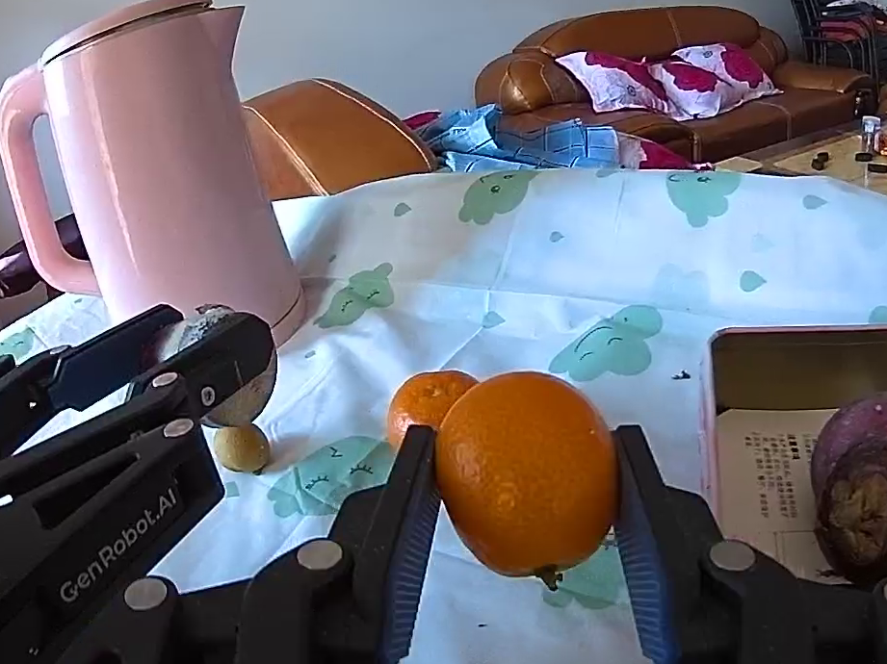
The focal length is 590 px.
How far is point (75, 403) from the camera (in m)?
0.14
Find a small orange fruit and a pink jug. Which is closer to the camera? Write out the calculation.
Small orange fruit: pixel (525, 453), depth ≈ 9.9 cm
Pink jug: pixel (135, 93), depth ≈ 26.6 cm
Comparison: 9.9 < 26.6
Closer to the camera: small orange fruit
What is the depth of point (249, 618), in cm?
6.2
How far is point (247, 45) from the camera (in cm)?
210.1
